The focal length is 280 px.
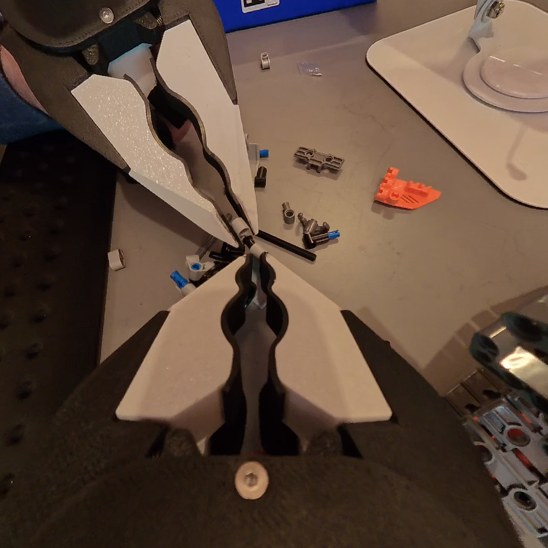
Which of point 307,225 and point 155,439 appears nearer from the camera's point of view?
point 155,439

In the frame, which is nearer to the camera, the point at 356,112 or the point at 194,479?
the point at 194,479

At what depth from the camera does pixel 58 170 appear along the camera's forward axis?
218 millimetres

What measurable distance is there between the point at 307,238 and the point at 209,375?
0.452ft

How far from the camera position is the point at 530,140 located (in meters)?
0.223

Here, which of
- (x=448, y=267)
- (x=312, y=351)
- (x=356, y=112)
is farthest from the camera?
(x=356, y=112)

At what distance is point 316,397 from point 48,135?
1.011ft

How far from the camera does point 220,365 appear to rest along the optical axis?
0.073 meters

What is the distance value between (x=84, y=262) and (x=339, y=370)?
18.5cm

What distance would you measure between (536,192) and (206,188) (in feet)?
0.754

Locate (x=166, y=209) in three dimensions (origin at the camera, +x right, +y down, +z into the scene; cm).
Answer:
(-8.6, -5.0, 22.1)

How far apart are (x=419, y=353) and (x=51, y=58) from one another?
0.755 feet

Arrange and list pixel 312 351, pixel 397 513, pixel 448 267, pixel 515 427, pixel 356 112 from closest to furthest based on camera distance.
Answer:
pixel 397 513 → pixel 312 351 → pixel 515 427 → pixel 448 267 → pixel 356 112

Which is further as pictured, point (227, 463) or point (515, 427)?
point (515, 427)

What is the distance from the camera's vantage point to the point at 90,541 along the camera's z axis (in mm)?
39

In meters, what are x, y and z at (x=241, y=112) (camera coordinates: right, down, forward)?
(-0.031, -0.149, 0.268)

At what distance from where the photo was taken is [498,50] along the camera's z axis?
0.857 ft

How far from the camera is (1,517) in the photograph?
117 mm

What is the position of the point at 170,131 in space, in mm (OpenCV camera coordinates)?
(-67, -91, 182)

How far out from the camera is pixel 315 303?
0.099 m

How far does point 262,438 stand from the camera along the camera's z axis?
0.483 ft

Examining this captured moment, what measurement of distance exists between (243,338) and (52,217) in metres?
0.164

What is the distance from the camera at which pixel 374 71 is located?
0.917 feet
